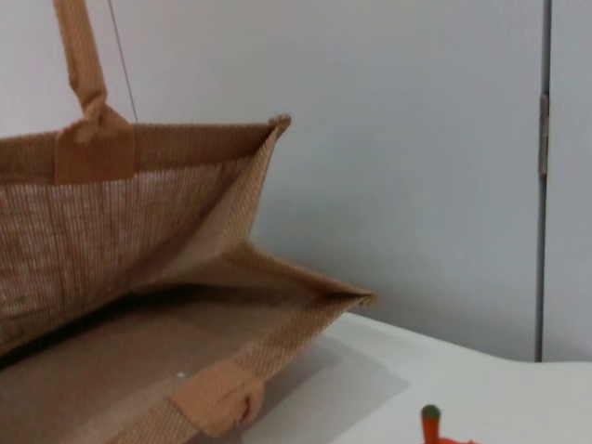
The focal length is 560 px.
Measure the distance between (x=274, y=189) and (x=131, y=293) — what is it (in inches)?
5.96

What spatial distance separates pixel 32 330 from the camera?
12.88 inches

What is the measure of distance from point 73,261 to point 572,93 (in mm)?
274

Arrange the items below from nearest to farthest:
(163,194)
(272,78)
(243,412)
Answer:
(243,412)
(163,194)
(272,78)

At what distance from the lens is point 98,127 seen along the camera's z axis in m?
0.24

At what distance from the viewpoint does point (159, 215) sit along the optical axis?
305 mm

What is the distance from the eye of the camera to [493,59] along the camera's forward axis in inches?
12.04

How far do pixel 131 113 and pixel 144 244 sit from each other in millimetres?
282

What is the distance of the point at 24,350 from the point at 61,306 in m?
0.04

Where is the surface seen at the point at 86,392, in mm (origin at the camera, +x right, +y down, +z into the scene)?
(-105, 86, 286)

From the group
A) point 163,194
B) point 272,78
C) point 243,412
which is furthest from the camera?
point 272,78

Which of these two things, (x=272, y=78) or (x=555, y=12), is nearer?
(x=555, y=12)

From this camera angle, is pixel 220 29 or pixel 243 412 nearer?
pixel 243 412

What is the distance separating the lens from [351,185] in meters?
0.41

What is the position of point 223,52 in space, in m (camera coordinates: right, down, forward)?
(-0.057, -0.135, 0.449)

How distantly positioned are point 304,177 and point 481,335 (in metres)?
0.17

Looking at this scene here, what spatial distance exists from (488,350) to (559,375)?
0.06m

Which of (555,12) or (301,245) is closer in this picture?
(555,12)

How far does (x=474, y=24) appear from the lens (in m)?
0.31

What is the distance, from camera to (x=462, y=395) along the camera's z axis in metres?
0.31

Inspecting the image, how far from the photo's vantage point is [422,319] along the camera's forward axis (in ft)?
1.32

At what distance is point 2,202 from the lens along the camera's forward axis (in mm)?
256

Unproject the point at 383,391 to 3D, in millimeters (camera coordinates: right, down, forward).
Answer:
(49, 96, 318)
